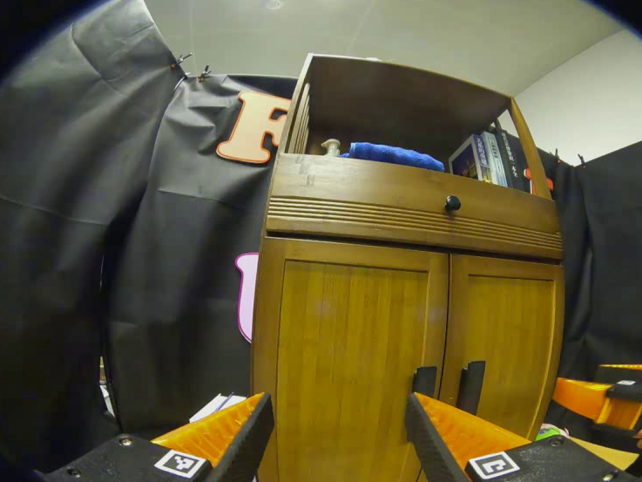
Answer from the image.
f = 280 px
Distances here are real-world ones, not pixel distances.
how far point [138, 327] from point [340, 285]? A string stretched from point [138, 327] to point [340, 285] would measure 50.1 centimeters.
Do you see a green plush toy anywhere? no
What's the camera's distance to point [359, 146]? The camera sees point [359, 146] at a depth of 45.8 centimeters.
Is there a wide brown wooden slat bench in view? no
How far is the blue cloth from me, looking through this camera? Judging by eye, the blue cloth is 45.3 centimeters from the camera.
